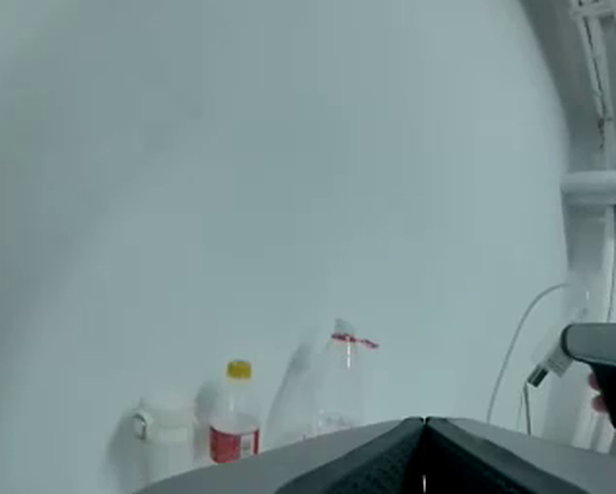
* **the surface at <603, 314> distance to camera (cm):** 117.5
* **the surface at <455, 310> distance to camera (cm):** 69.7
* **the surface at <547, 397> distance to camera (cm):** 137.4
* **the surface at <222, 331> distance to camera (cm):** 40.2
* **the surface at <193, 380> distance to camera (cm):** 37.9
* **the surface at <298, 55> distance to camera (cm):** 45.0
